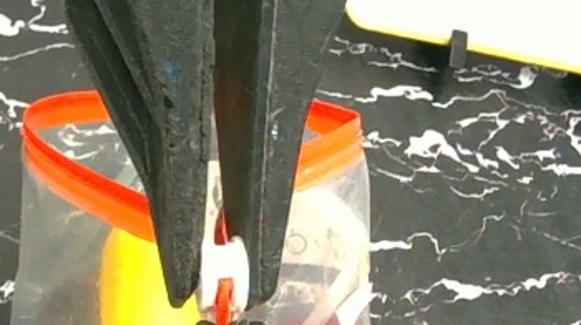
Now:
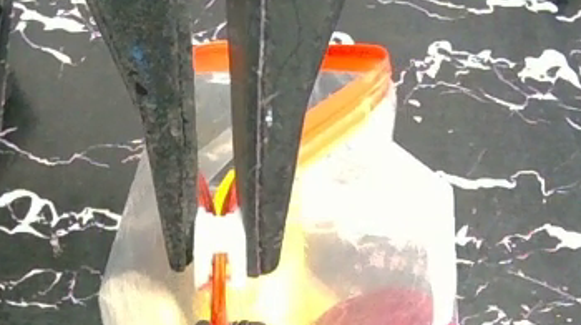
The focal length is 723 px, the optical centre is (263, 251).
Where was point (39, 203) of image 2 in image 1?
out of view
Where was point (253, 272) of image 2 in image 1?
moved
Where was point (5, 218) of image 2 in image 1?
out of view
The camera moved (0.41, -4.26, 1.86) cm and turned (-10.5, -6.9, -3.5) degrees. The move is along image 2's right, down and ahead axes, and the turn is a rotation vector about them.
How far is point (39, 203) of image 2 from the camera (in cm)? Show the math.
Match in image 1: out of view, so can't triangulate
Estimated depth ≈ 40.4 cm
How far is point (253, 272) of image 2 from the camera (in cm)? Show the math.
Match in image 1: it moved, so can't triangulate
Estimated depth ≈ 13.6 cm
